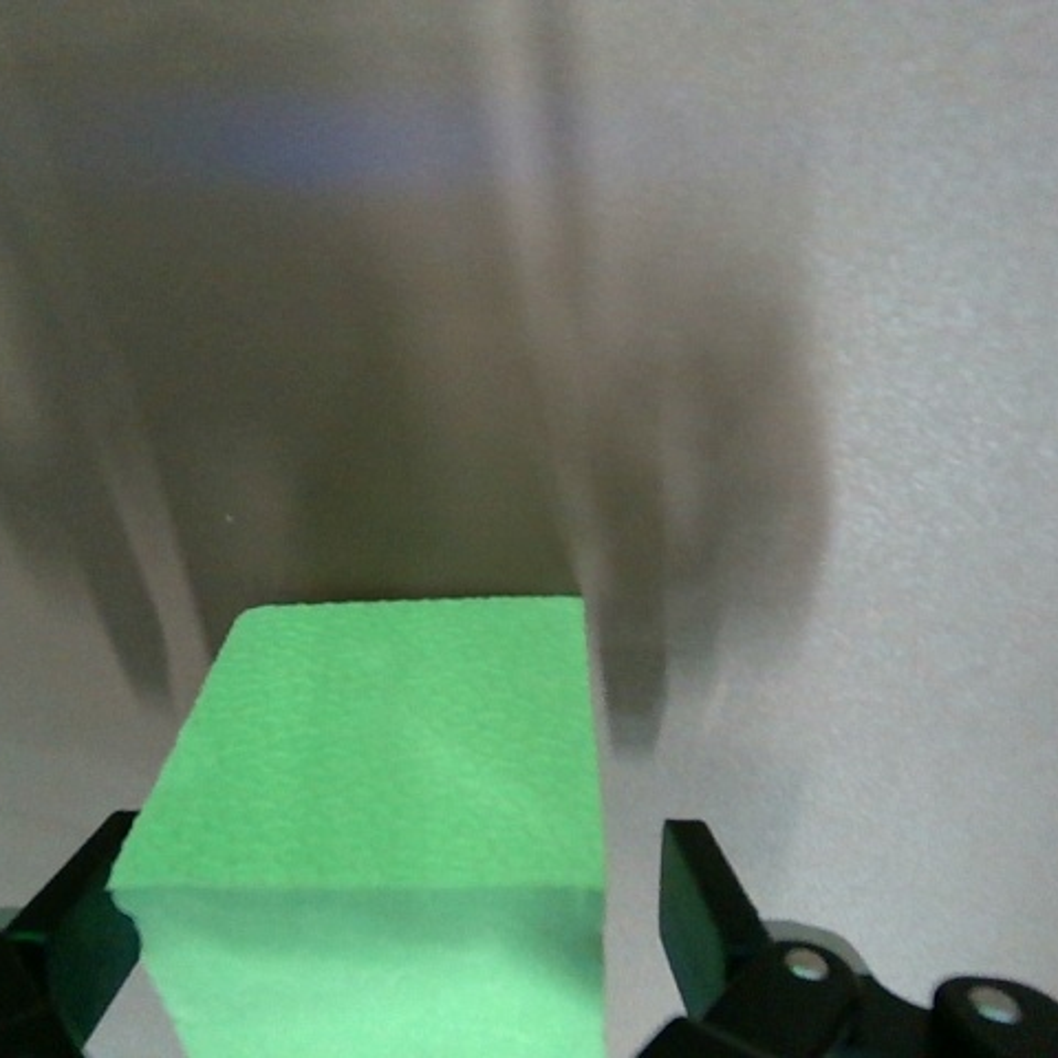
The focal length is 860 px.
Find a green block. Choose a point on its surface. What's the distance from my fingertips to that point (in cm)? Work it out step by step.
Where the fingertips would meet: at (411, 861), depth ≈ 16.4 cm
Green block: at (362, 865), depth ≈ 10.4 cm
Forward = object depth - fingertip depth = 10.4 - 16.4 = -6.0 cm
Right of the fingertips ≈ -0.2 cm
Down from the fingertips ≈ -2.2 cm
Straight-line distance = √(forward² + right² + down²) = √((-6.0)² + (-0.2)² + (-2.2)²) = 6.4 cm
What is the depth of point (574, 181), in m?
0.112
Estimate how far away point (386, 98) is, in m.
0.111
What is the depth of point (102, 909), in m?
0.123
